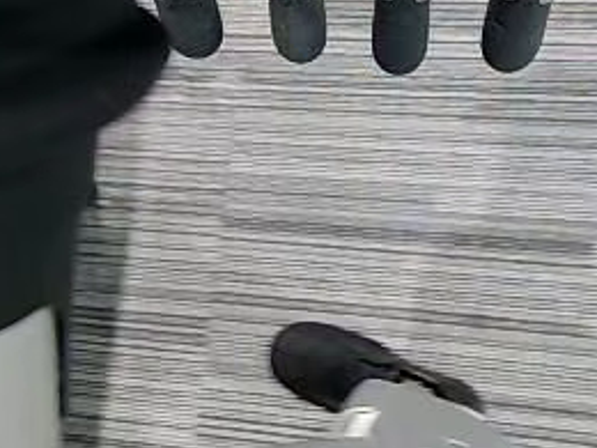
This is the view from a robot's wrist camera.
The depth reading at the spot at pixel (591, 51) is 0.607 m.
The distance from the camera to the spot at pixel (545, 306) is 0.577 m.
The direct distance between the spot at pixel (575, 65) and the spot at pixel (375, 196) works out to 0.204 m.
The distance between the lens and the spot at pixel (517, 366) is 0.574 m.
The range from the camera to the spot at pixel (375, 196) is 0.630 m.
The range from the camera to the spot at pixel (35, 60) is 0.060 m.
